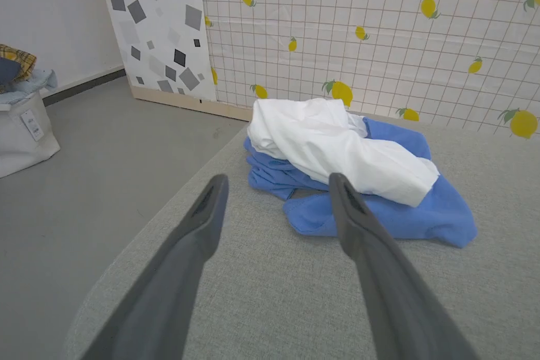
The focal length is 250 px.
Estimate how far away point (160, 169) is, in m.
0.96
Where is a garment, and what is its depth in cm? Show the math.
Location: (304, 132)
Endpoints: (255, 103), (427, 191)
Apparent span = sqrt((427 - 255)^2 + (191 - 103)^2) = 193 px
True span ≈ 19.1 cm
Distance from the camera = focal length * true span / apparent span = 250 * 19.1 / 193 = 24.7 cm
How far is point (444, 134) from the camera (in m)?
0.41
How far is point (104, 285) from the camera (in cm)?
22.8
